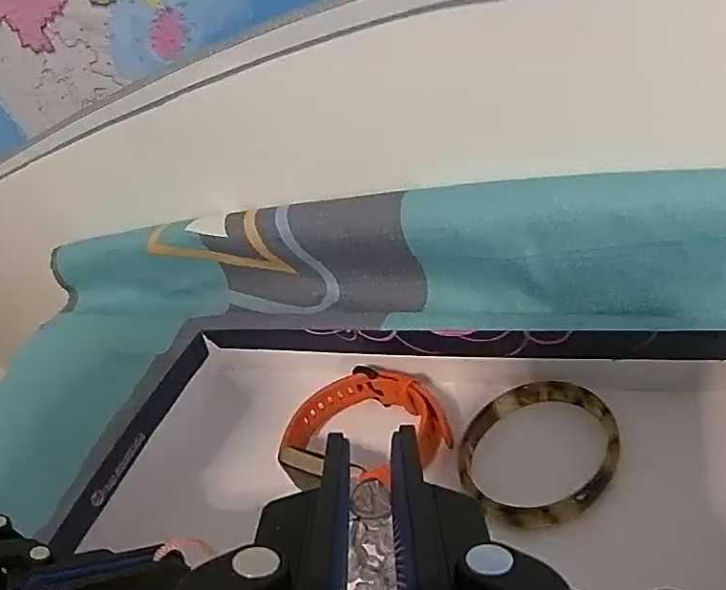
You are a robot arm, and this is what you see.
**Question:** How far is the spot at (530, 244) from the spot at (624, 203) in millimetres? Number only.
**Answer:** 52

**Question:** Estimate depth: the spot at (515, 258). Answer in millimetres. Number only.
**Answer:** 286

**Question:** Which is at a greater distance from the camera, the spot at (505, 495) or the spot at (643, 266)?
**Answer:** spot at (643, 266)

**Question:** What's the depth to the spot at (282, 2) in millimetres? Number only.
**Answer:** 271

